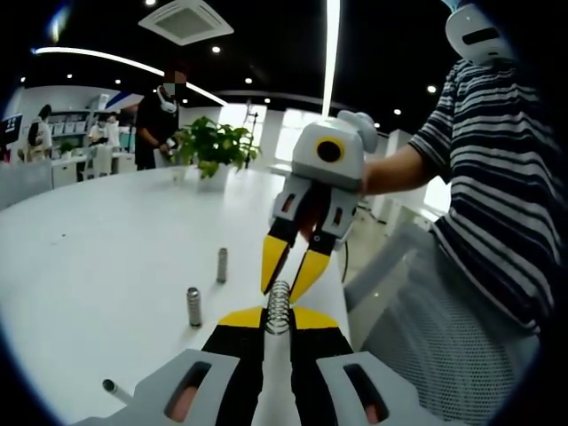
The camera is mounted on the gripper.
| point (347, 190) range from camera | 196 millimeters. |
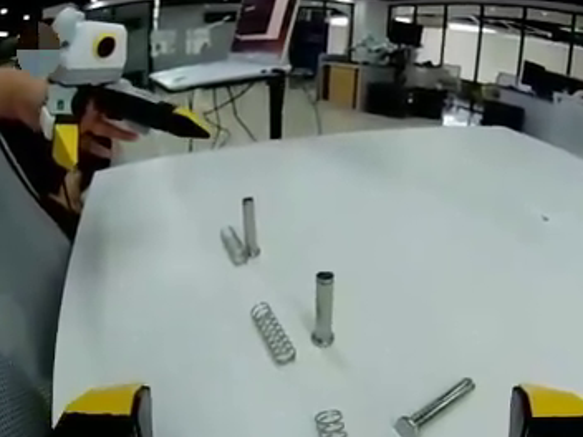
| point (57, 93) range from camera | 272 millimeters. |
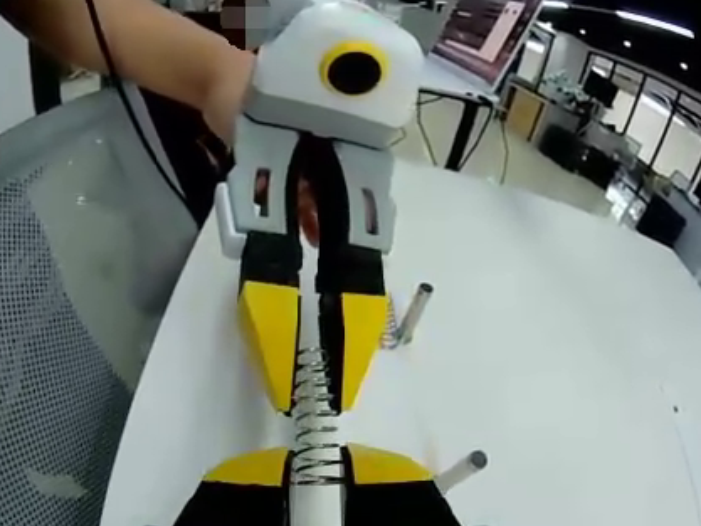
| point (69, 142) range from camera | 199 millimeters. |
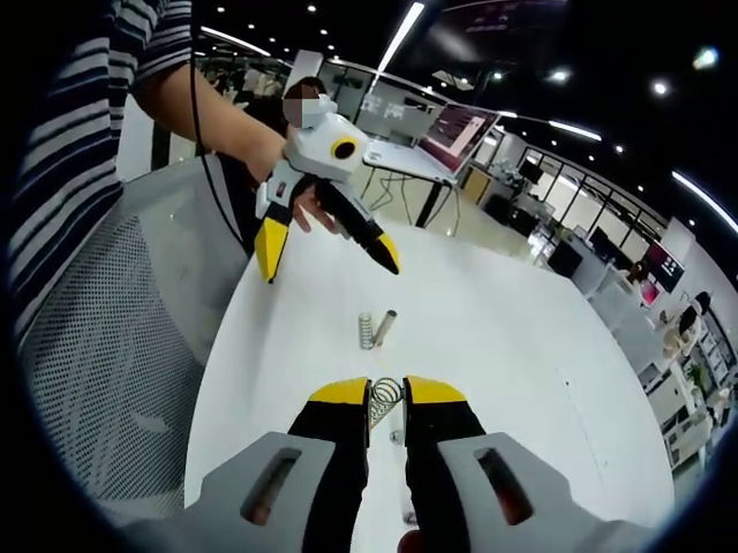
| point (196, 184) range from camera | 225 millimeters. |
